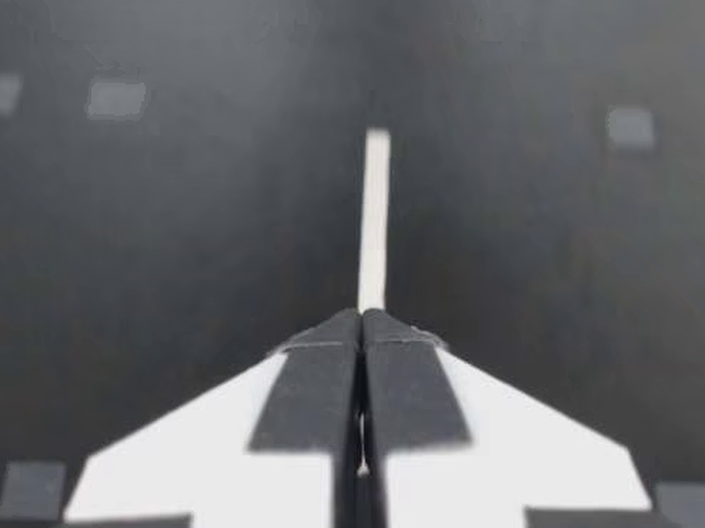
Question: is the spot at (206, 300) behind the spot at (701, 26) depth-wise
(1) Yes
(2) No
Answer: 2

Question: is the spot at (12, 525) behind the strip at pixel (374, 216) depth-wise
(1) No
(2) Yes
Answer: 1

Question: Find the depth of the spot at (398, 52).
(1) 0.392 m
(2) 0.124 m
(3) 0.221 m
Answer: 1

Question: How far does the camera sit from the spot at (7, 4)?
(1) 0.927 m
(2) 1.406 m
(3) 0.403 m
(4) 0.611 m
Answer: 3

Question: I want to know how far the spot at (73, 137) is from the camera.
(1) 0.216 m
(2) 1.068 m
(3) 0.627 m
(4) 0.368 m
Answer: 4

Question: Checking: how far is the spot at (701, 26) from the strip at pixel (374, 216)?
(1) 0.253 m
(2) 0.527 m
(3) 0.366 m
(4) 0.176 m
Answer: 4

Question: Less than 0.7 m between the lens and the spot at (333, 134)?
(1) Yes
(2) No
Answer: 1

